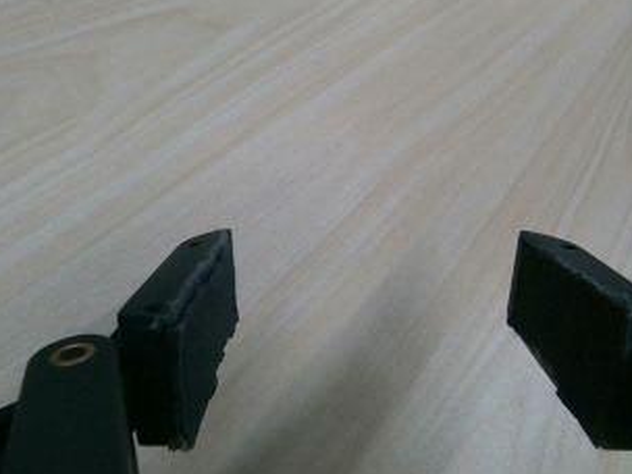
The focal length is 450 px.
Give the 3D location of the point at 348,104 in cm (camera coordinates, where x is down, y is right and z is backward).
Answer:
(-5.4, 1.3, -18.4)

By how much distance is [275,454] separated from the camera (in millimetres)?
115

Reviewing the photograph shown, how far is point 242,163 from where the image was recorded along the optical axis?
0.158m

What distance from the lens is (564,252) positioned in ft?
0.278

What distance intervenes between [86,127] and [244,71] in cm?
6.3

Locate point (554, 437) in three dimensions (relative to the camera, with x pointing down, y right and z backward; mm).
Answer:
(59, 71, -130)

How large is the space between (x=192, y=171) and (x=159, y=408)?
98 millimetres

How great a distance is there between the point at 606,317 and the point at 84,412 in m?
0.076

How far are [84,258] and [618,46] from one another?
298mm

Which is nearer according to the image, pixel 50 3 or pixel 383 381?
pixel 383 381

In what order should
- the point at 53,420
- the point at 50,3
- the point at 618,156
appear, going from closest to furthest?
the point at 53,420 < the point at 50,3 < the point at 618,156

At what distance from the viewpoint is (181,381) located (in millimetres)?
68

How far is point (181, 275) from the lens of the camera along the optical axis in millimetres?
77

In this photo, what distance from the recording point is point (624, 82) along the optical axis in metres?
0.238

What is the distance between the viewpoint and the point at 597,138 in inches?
8.17

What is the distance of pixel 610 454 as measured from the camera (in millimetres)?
131

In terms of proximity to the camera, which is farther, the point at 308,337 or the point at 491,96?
the point at 491,96

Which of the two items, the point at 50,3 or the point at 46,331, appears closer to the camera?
the point at 46,331

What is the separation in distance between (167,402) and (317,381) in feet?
0.211

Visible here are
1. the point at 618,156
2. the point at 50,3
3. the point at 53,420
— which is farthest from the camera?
the point at 618,156

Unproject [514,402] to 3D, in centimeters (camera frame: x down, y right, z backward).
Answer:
(5.0, 6.0, -13.4)

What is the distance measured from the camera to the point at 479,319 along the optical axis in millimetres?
146

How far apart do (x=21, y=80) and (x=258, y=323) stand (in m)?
0.117
